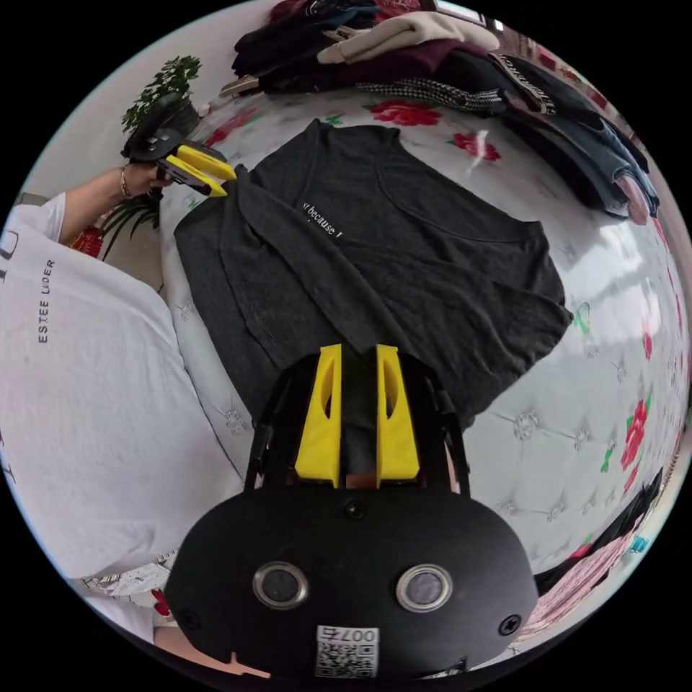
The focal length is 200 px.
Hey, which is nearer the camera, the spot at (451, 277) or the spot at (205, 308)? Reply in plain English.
That's the spot at (451, 277).

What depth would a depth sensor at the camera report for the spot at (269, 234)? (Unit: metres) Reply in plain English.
It's 0.210m away.

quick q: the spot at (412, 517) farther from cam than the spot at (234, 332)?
Nope

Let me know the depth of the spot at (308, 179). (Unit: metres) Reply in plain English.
About 0.212m from the camera.

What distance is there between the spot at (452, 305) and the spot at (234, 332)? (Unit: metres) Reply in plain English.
About 0.231m, straight-line.

